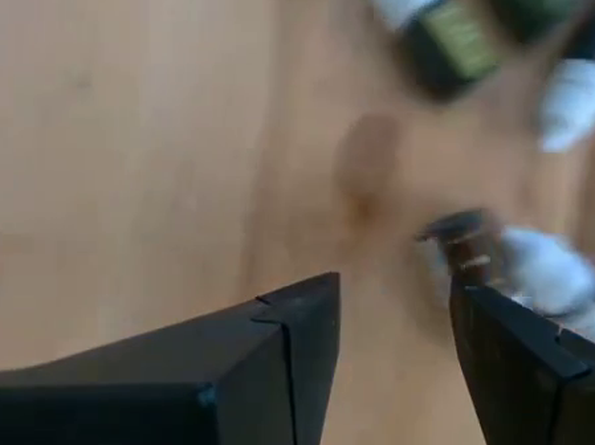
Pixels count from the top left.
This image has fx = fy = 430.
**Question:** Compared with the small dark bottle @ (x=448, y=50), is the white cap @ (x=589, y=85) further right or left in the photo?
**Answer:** right

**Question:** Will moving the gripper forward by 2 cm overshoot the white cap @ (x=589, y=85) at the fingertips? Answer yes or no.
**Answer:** No

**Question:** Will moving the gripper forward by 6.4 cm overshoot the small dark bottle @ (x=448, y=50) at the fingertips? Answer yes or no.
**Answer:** Yes

